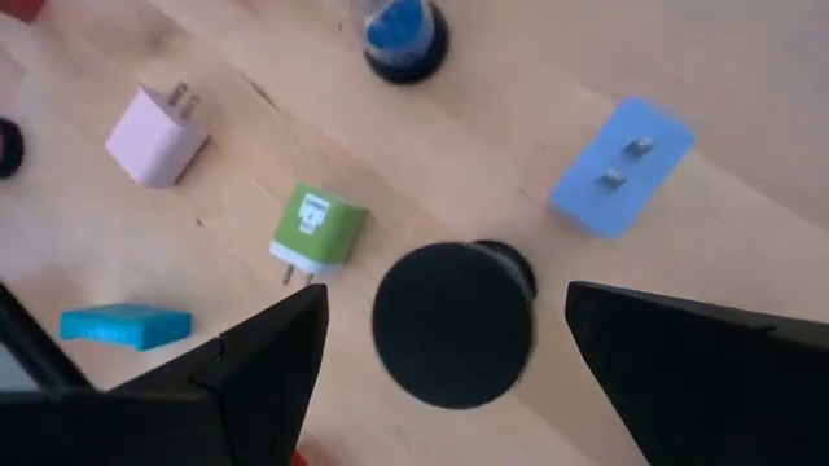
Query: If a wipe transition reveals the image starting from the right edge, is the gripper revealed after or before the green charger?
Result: before
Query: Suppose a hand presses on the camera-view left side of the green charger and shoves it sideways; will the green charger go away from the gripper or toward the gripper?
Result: toward the gripper
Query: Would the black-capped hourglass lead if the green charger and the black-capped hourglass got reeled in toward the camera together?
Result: yes
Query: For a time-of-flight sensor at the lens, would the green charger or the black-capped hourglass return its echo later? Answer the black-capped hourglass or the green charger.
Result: the green charger
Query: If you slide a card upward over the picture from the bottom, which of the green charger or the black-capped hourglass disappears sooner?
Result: the black-capped hourglass
